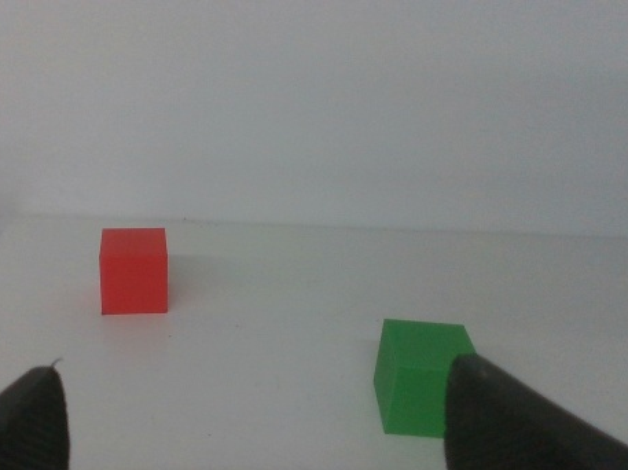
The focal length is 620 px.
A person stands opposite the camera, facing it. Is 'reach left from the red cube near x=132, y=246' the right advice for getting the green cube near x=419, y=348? Yes.
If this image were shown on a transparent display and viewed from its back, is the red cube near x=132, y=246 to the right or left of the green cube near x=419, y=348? Right.
